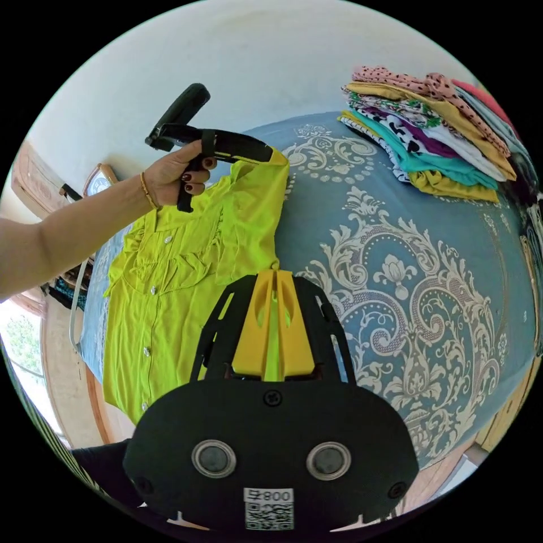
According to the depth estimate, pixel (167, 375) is 27.3 cm from the camera.
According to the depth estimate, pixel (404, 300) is 19.8 cm from the camera.
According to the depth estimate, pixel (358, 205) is 28.1 cm from the camera.
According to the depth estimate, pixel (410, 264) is 20.8 cm from the camera.
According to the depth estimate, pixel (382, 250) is 23.3 cm from the camera.
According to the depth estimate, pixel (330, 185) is 32.1 cm from the camera.
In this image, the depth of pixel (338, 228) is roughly 27.5 cm.
